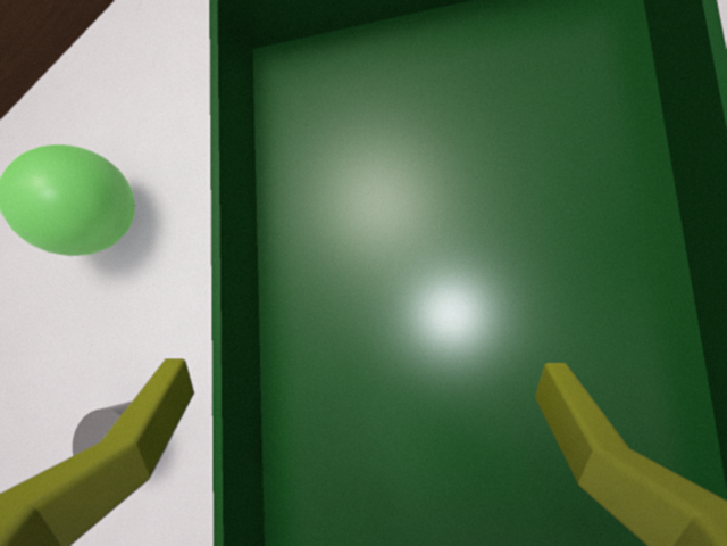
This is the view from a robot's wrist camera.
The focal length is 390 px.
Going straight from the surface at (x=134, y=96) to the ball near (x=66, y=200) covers 9.5 centimeters.
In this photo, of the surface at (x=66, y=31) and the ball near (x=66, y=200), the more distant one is the surface at (x=66, y=31).
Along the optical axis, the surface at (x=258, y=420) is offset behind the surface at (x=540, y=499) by 2.7 centimeters.
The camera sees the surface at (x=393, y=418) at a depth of 18.1 centimeters.
